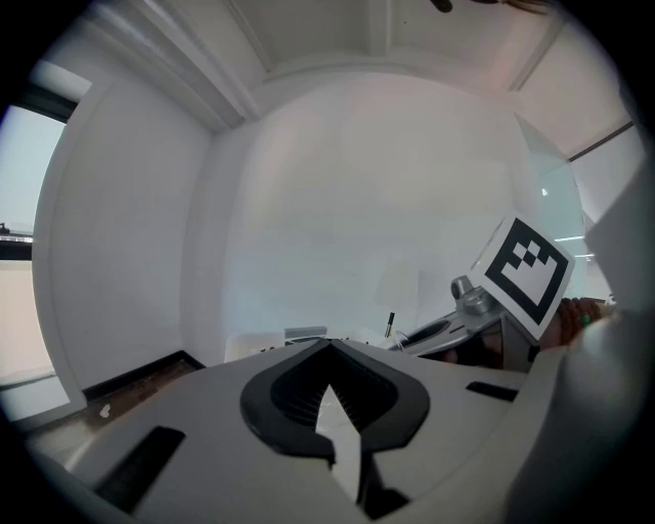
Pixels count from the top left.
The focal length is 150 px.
<question>Work out whether the surface at (284, 126) or the surface at (404, 332) is the more distant one.</question>
<answer>the surface at (284, 126)</answer>
<question>Checking: how far is the surface at (404, 332) from the surface at (308, 183)? Don't use digits.</question>
<answer>eighty-seven centimetres</answer>
<question>How far is the surface at (200, 197) located from the surface at (284, 126)? Don't use digits.</question>
<answer>seventy-nine centimetres</answer>
<question>Work out whether the surface at (186, 292) or the surface at (308, 183) is the more distant one.</question>
<answer>the surface at (186, 292)</answer>
<question>Estimate the distance between the camera and the surface at (200, 197). Don't use digits.</question>
<answer>ninety-two centimetres</answer>
<question>distance from camera to the surface at (221, 154)? Don't use digits.</question>
<answer>eighty-eight centimetres</answer>
<question>Between the surface at (328, 304) and the surface at (221, 154), how far is it? Don't use digits.</question>
<answer>one hundred thirty centimetres</answer>
